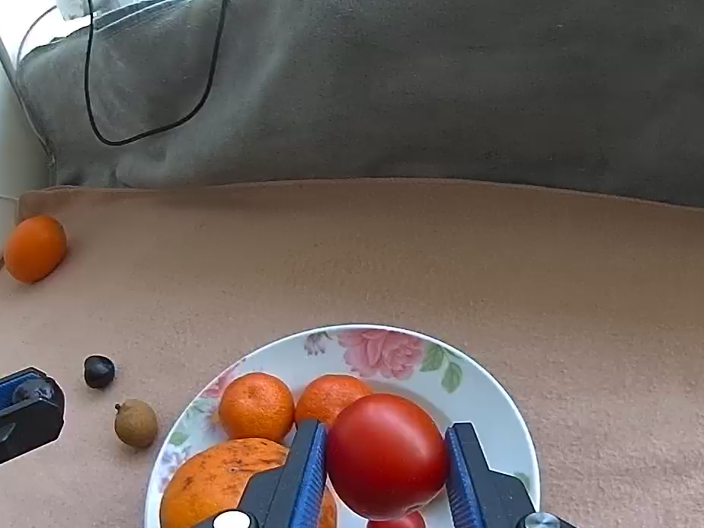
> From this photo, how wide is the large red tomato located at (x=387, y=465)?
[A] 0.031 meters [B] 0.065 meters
A
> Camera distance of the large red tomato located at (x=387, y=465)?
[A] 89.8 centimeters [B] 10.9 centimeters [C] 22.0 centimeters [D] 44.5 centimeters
B
